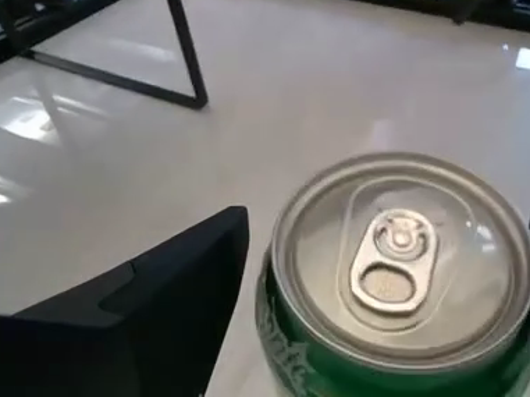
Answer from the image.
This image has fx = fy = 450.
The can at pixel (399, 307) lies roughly 0.033 meters from the fingertips.
